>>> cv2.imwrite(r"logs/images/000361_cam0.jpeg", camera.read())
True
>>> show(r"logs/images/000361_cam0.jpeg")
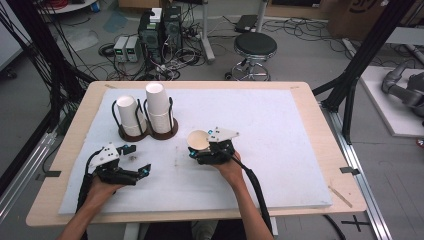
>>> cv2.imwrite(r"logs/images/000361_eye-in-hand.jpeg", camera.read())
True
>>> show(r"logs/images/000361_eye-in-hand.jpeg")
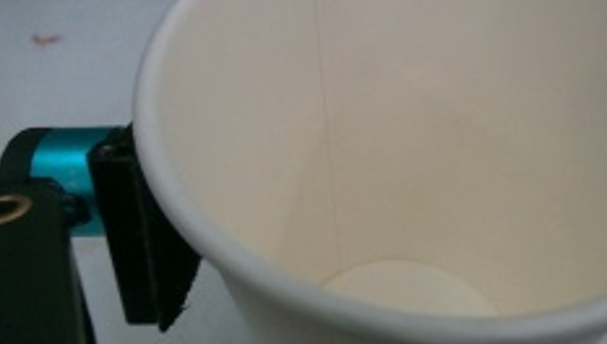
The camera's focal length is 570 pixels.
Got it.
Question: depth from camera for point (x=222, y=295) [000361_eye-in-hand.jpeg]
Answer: 5.9 inches

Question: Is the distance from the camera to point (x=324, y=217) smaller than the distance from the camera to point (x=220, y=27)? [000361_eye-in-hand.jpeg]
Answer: No

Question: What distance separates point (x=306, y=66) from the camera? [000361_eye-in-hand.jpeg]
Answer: 3.7 inches

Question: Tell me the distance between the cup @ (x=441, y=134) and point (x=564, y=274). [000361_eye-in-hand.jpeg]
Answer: 1.3 inches

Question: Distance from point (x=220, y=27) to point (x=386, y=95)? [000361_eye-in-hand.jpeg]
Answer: 1.4 inches

